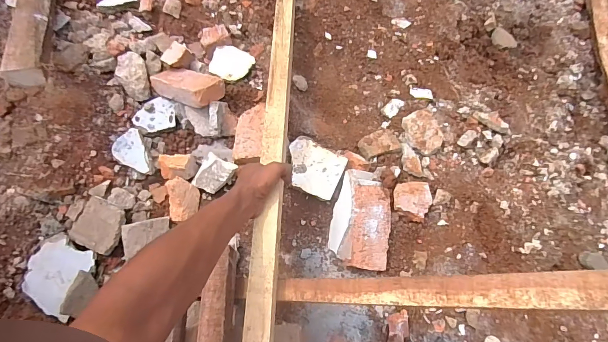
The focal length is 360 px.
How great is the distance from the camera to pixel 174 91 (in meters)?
0.790

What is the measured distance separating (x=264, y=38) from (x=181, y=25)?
20.5cm

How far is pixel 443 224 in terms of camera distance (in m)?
0.769

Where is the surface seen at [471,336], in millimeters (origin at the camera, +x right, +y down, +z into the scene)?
(338, 333, 726)

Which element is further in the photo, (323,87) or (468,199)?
(323,87)

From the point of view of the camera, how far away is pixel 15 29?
26.72 inches

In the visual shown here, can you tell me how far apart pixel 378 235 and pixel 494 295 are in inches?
13.25

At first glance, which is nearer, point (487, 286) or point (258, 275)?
point (487, 286)

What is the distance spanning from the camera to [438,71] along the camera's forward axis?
3.044ft

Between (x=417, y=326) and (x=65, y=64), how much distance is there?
3.073 ft

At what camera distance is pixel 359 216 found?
70.4 cm

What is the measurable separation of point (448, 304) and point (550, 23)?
1.152 m

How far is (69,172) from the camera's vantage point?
770 mm

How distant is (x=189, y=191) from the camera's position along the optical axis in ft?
2.544

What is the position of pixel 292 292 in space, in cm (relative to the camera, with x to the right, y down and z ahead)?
(-1.7, 19.1, 56.6)

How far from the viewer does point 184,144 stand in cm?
82.0

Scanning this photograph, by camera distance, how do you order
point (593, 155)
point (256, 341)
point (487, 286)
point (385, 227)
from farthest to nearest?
point (593, 155) → point (385, 227) → point (256, 341) → point (487, 286)

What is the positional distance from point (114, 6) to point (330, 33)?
1.760 feet

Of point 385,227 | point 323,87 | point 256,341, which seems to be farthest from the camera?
point 323,87

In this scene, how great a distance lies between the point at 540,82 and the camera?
1050mm

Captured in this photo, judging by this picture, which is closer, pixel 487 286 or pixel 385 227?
pixel 487 286

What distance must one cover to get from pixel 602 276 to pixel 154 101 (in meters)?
0.836

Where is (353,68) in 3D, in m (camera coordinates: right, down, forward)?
(0.126, -0.261, 0.920)
